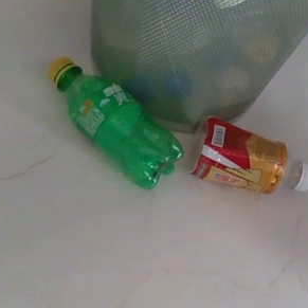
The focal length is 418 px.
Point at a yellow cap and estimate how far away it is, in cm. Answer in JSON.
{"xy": [60, 68], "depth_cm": 42.1}
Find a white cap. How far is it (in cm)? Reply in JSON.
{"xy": [306, 178], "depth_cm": 44.3}
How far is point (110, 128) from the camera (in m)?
0.394
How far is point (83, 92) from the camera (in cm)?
40.1
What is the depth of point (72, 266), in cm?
37.2
